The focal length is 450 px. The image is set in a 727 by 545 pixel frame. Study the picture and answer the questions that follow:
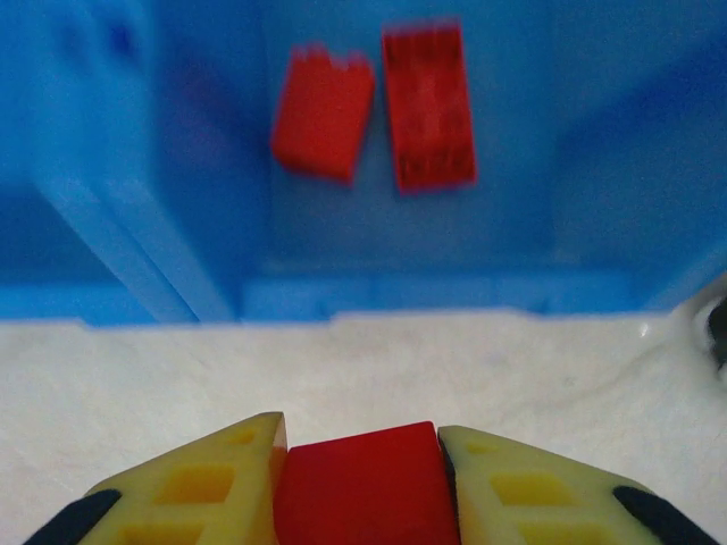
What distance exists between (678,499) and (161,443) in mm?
240

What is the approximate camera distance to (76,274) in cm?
15.4

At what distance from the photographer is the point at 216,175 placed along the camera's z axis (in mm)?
127

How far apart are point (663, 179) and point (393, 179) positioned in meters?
0.101

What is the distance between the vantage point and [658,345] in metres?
0.202

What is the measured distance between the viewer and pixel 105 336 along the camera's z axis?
0.671 ft

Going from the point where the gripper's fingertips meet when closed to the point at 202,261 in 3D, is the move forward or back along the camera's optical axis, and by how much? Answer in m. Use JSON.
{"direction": "forward", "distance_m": 0.023}

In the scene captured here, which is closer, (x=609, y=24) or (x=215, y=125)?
(x=215, y=125)

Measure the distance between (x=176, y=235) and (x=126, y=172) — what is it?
1.9cm

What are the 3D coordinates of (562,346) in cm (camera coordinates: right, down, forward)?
(9.3, 3.3, 20.2)

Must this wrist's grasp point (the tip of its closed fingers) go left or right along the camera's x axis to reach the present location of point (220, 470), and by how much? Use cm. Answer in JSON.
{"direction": "left", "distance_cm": 2.3}

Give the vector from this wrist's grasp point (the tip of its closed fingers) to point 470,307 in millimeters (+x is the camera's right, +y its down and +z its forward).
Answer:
(35, -24, 53)

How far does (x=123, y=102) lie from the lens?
8.8cm

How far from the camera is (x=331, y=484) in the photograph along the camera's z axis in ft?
0.230

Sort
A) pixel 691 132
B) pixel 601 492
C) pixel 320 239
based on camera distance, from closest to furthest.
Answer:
pixel 601 492
pixel 691 132
pixel 320 239

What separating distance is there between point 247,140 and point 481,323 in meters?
0.126

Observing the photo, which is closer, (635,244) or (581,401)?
(635,244)

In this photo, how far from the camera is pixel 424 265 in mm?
199

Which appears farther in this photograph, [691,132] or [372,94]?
[372,94]

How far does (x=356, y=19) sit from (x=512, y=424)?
195 millimetres

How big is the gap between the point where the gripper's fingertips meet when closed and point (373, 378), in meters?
0.112

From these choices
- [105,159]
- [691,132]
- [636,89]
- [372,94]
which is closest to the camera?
[105,159]

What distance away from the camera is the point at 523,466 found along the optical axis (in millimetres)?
69

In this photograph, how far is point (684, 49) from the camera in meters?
0.122

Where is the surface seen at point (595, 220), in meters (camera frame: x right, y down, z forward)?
(0.090, -0.020, 0.168)

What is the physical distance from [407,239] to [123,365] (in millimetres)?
143

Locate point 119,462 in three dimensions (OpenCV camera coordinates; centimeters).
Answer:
(-11.1, 8.8, 20.6)
